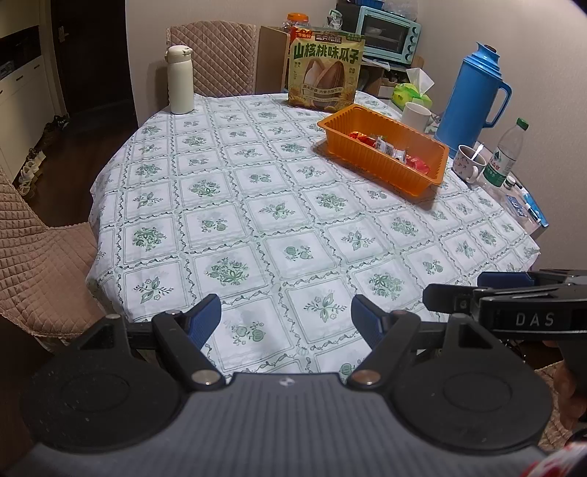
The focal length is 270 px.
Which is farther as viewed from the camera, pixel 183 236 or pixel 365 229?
pixel 365 229

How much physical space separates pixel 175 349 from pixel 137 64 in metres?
1.620

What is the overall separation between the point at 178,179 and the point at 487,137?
52.18 inches

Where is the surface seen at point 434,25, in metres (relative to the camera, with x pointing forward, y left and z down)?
(1.071, -0.866, -1.202)

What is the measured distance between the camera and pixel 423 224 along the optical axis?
459mm

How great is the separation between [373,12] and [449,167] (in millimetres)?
1072

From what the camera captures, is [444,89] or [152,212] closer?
[152,212]

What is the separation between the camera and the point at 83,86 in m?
2.059

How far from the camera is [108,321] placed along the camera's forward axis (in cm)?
7.9

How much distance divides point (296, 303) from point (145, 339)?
26.0 cm

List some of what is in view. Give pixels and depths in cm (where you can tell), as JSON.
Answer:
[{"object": "orange plastic tray", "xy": [433, 180]}, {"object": "blue thermos jug", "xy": [473, 92], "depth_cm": 53.1}, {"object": "white flask", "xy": [181, 84], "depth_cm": 59.4}, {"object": "floral tablecloth", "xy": [257, 220], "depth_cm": 41.8}]

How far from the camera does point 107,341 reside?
75mm

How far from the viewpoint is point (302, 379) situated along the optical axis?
0.060 metres

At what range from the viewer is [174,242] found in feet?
1.226

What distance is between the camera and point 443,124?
0.665 meters

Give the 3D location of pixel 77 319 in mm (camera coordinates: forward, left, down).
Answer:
(558, 568, 237)

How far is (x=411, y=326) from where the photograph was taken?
0.277 ft
